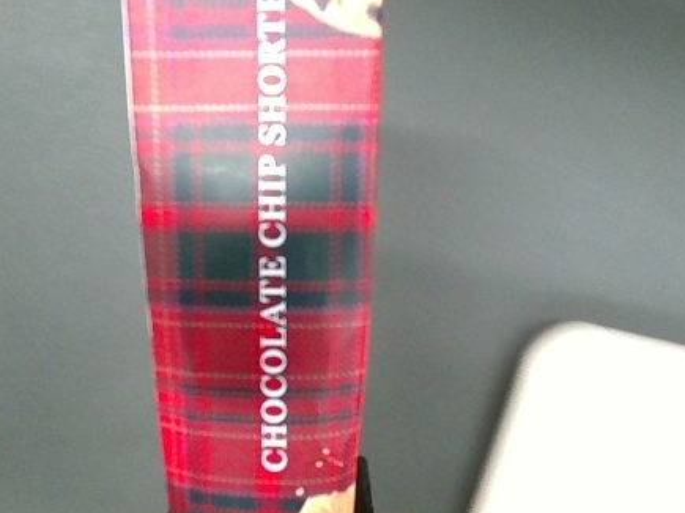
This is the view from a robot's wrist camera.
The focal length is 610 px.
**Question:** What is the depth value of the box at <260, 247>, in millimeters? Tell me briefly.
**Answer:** The distance between the lens and the box at <260, 247> is 95 mm.

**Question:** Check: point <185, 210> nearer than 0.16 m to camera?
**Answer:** Yes.

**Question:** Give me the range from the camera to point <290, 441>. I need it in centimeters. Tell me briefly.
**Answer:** From where the picture was taken, point <290, 441> is about 10.3 cm away.

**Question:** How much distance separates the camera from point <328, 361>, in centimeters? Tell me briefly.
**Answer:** Relative to the camera, point <328, 361> sits at a depth of 10.1 cm.

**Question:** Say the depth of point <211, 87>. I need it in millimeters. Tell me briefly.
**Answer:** Looking through the camera, point <211, 87> is about 91 mm away.

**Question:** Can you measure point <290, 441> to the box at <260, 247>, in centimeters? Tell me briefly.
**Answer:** distance from point <290, 441> to the box at <260, 247> is roughly 3.4 cm

